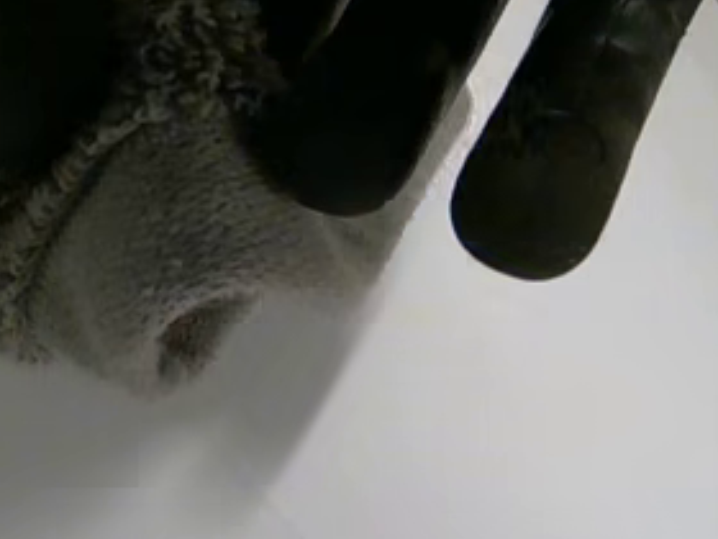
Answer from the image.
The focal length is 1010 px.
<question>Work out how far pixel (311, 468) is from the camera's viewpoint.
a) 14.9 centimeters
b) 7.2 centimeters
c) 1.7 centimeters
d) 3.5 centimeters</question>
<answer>a)</answer>
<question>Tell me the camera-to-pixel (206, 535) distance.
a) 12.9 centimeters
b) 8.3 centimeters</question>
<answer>a)</answer>
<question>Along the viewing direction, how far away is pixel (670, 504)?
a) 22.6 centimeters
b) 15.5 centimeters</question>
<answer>a)</answer>
